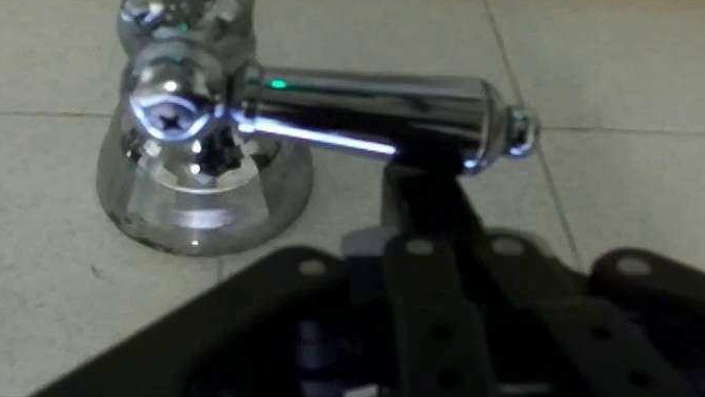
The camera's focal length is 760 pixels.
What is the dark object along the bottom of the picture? It is a black mechanical gripper.
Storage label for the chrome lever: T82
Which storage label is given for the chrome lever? The chrome lever's storage label is T82.
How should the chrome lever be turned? Push gently near its free end.
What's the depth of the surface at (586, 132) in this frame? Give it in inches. 11.4 inches
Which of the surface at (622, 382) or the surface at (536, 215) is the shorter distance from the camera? the surface at (622, 382)
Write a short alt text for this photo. A black gripper touches a shiny chrome lever handle in front of a pale tiled surface.
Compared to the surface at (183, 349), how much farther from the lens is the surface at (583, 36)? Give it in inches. 9.1 inches
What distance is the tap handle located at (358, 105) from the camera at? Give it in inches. 5.7 inches
